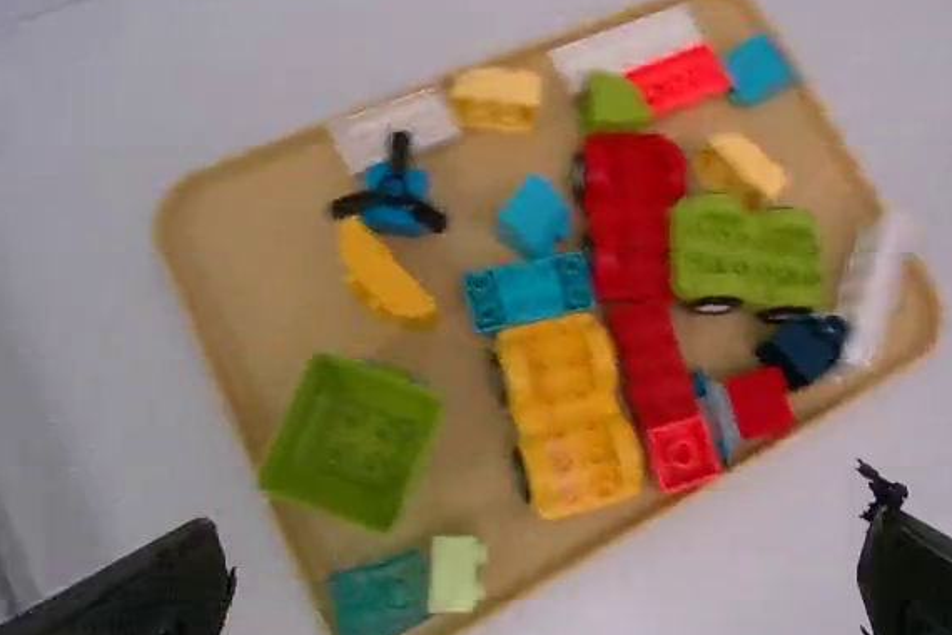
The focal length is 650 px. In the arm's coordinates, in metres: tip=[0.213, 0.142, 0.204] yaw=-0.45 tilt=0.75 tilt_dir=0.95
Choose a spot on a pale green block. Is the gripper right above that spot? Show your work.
Pale green block: at (456, 557)
Where the gripper would land: (468, 515)
Error right in the image ~ -0.006 m
Error up in the image ~ -0.017 m
Image right, in the arm's axes = (cos(yaw), sin(yaw)) = (cos(-0.45), sin(-0.45)) = (0.900, -0.435)
Image up, in the arm's axes = (-sin(yaw), cos(yaw)) = (0.435, 0.900)
Move = error right * image right + error up * image up = -0.006 * (0.900, -0.435) + (-0.017) * (0.435, 0.900) = (-0.013, -0.013) m
New position = tip + move = (0.213, 0.142) + (-0.013, -0.013) = (0.200, 0.129) m
Distance to move = sqrt((-0.013)**2 + (-0.013)**2) = 0.018 m
Lined up (within 0.02 m)? 0.018 < 0.02, so yes
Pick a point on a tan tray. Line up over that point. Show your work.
Tan tray: at (243, 229)
Where the gripper would land: (468, 515)
Error right in the image ~ -0.122 m
Error up in the image ~ 0.144 m
Image right, in the arm's axes = (cos(yaw), sin(yaw)) = (cos(-0.45), sin(-0.45)) = (0.900, -0.435)
Image up, in the arm's axes = (-sin(yaw), cos(yaw)) = (0.435, 0.900)
Move = error right * image right + error up * image up = -0.122 * (0.900, -0.435) + 0.144 * (0.435, 0.900) = (-0.047, 0.183) m
New position = tip + move = (0.213, 0.142) + (-0.047, 0.183) = (0.166, 0.325) m
Distance to move = sqrt((-0.047)**2 + 0.183**2) = 0.189 m
Lined up before the move (within 0.02 m)? 0.189 >= 0.02, so no
